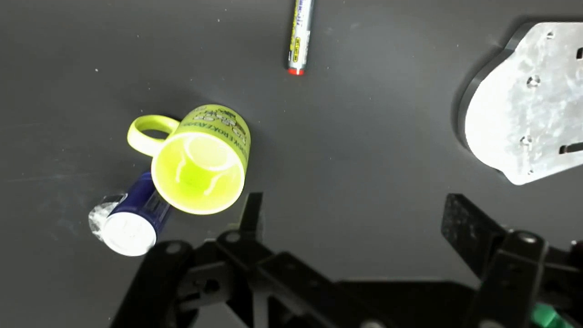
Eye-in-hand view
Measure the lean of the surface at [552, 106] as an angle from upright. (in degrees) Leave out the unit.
89
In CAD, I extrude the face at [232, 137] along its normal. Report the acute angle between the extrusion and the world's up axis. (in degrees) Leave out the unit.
84
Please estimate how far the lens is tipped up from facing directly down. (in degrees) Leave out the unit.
25
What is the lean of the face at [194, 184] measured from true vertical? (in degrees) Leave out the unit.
20
